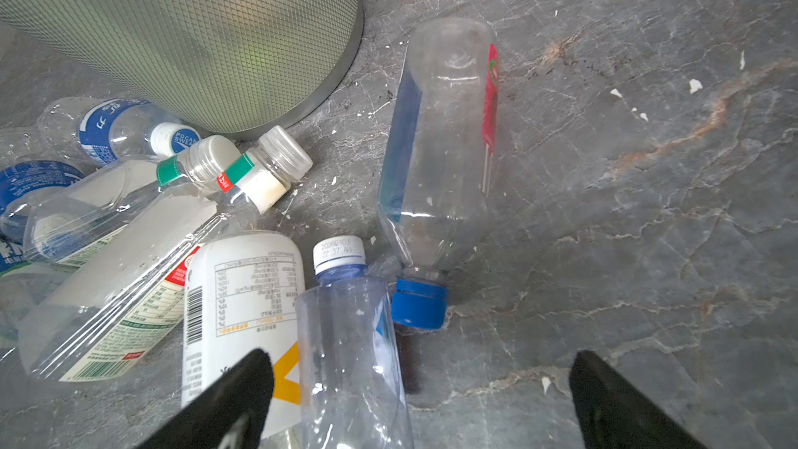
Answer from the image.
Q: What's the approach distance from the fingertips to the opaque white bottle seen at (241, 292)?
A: Roughly 7 centimeters.
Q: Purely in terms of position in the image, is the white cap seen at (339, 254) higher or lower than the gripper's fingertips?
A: Higher.
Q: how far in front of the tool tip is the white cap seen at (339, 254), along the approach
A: Roughly 9 centimeters.
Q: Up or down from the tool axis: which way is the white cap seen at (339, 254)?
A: Down.
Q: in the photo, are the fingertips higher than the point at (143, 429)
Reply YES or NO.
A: YES.
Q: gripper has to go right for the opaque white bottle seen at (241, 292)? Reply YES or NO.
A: NO.
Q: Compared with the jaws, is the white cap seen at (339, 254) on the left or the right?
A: Left.
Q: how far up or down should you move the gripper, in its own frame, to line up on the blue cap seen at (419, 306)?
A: 4 centimeters down.
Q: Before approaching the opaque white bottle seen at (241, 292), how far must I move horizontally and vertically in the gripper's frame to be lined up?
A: 10 centimeters left, 4 centimeters down.
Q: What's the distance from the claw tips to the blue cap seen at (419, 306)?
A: Roughly 7 centimeters.
